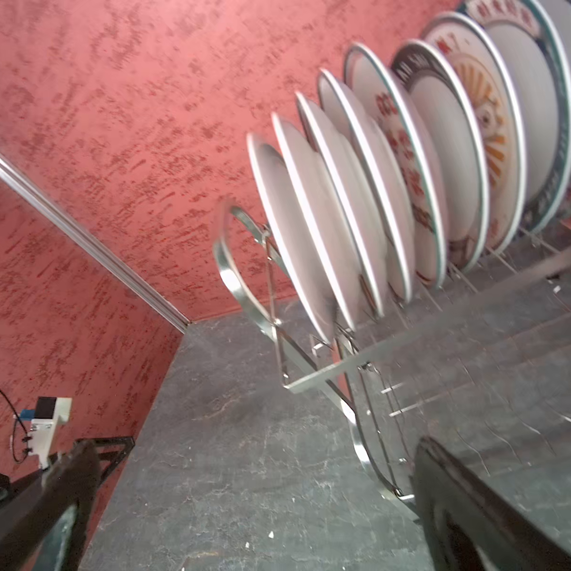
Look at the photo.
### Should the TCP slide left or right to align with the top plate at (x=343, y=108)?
Right

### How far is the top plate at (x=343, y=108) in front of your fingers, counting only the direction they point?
16.3 cm

